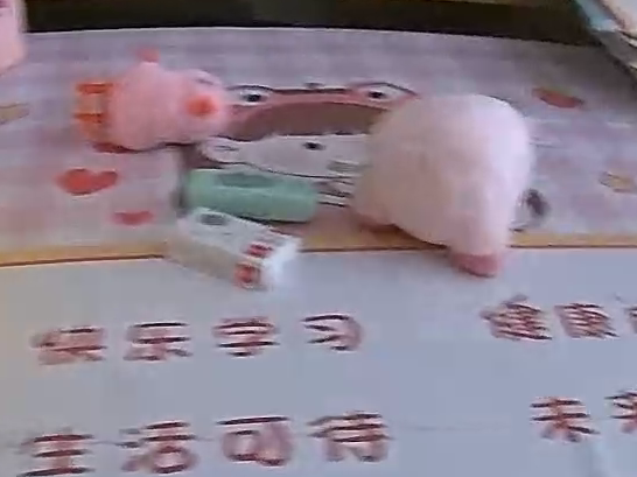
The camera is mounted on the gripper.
[request] If you ran np.fliplr on the photo, which side would the pink plush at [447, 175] appear on, left or right?
A. right
B. left
[reply] B
[request] Is the horizontal gap from the pink plush to the right edge bigger than half the image width?
A. yes
B. no
[reply] B
